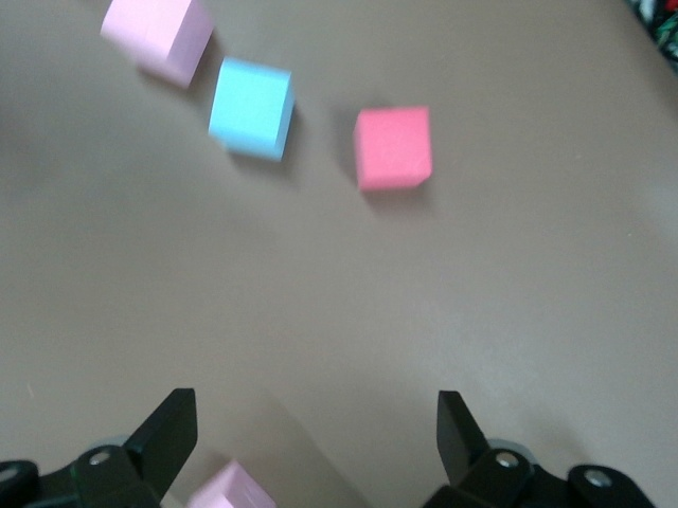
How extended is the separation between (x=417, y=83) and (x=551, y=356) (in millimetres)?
316

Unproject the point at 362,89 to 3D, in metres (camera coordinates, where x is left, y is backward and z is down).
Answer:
(-0.021, -0.413, -0.171)

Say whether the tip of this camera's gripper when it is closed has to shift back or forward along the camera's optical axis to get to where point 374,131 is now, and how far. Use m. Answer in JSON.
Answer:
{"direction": "forward", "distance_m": 0.192}

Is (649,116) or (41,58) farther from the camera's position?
(649,116)

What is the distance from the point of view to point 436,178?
0.42m

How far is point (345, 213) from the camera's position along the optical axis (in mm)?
415

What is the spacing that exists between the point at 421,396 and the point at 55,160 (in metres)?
0.44

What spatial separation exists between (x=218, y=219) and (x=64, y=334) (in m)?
0.19

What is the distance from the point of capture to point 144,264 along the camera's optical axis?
407 millimetres

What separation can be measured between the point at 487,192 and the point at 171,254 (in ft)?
1.07

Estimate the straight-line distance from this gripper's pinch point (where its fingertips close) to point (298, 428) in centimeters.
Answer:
27.9

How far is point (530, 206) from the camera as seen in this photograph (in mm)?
424

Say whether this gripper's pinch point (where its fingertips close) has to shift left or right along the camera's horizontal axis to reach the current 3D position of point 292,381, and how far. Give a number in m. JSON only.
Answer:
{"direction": "left", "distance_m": 0.040}

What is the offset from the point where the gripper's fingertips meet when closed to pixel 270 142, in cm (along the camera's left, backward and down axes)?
(5.1, -18.9, -16.3)

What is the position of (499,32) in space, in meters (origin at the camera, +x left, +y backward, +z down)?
(-0.161, -0.418, -0.233)

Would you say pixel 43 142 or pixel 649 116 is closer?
pixel 43 142

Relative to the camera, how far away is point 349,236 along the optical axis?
0.42 m

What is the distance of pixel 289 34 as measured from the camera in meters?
0.41

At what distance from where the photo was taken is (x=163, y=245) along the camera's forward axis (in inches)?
16.04

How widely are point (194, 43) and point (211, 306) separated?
0.824ft

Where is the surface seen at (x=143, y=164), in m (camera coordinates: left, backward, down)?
(0.197, -0.405, -0.093)

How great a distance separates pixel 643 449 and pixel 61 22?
29.13 inches

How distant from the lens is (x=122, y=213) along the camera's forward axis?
40.5 cm

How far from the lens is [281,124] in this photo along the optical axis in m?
0.36
